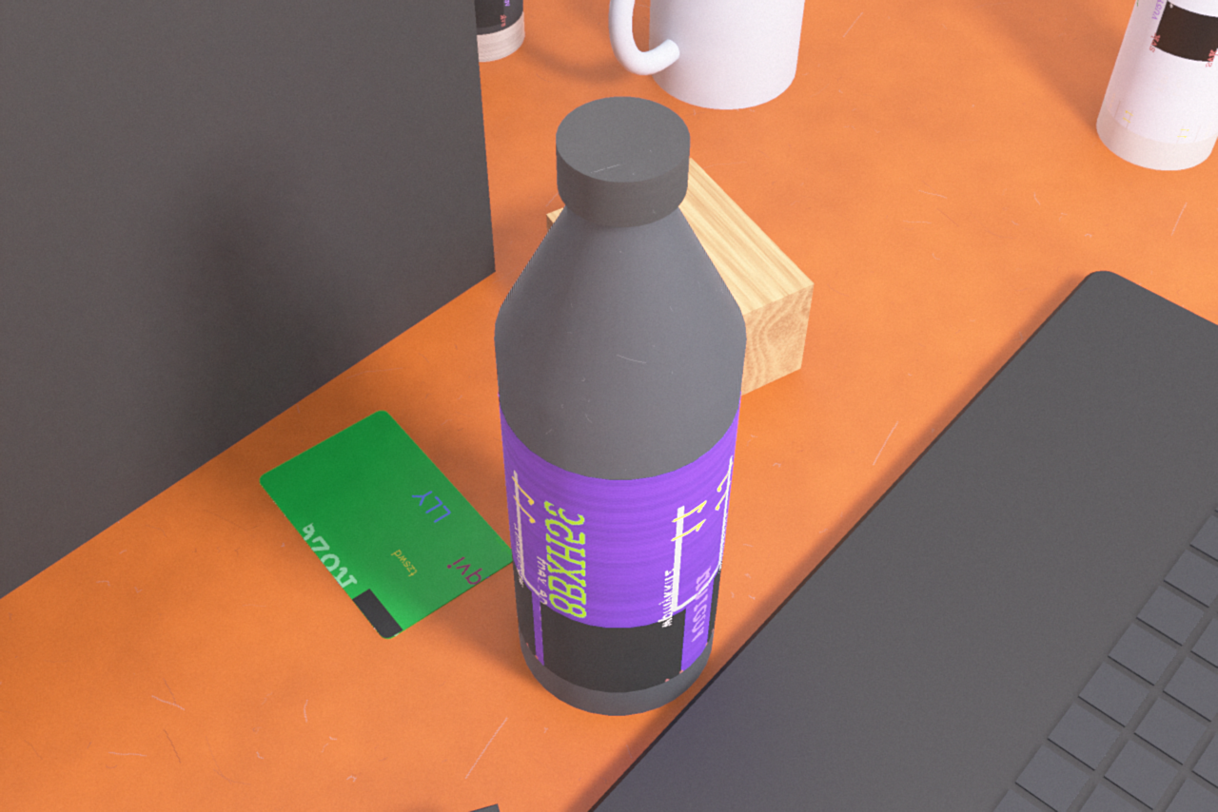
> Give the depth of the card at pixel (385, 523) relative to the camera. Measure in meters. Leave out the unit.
0.50
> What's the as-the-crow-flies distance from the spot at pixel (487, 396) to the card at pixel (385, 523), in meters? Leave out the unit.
0.07
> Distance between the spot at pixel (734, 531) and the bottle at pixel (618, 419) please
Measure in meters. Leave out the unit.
0.17
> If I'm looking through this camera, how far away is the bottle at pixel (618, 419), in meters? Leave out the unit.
0.34
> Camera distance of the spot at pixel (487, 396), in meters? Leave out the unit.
0.54
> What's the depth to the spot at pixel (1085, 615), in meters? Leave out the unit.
0.46
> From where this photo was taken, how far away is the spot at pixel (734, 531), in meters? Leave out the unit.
0.50
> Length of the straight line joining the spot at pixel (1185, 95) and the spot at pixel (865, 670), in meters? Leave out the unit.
0.30
